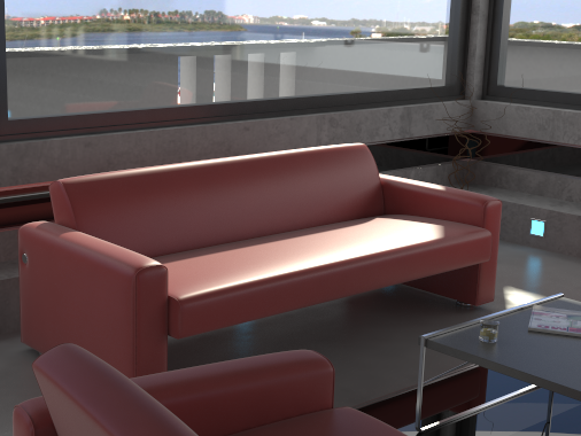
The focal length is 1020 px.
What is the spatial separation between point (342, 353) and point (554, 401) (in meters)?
1.06

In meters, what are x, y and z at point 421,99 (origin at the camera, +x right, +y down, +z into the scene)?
(1.01, -0.92, 8.01)

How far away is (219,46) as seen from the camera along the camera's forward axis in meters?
6.61

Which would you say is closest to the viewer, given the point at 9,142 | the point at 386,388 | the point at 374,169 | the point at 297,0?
the point at 386,388

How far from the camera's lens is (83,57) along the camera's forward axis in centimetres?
591

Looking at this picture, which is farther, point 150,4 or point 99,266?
point 150,4

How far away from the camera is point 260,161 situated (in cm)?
581

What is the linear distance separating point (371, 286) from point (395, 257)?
0.21 meters

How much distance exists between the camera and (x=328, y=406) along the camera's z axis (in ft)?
10.8

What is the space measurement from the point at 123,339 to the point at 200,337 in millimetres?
1081

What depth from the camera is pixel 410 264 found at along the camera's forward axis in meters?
5.39

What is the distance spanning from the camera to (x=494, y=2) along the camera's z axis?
8.22 metres

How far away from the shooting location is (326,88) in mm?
7368

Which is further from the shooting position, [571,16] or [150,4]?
[571,16]

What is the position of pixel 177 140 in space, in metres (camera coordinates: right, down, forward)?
(-0.71, -0.48, 6.32)

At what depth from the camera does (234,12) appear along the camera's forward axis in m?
6.65

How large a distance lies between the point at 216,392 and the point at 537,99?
5.62m

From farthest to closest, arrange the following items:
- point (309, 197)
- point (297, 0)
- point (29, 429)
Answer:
point (297, 0) > point (309, 197) > point (29, 429)

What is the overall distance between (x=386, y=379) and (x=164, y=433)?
287 cm

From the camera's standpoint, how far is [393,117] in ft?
25.3

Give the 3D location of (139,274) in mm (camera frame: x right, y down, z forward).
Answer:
(-638, 240, 4266)

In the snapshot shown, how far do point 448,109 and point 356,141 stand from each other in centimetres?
105
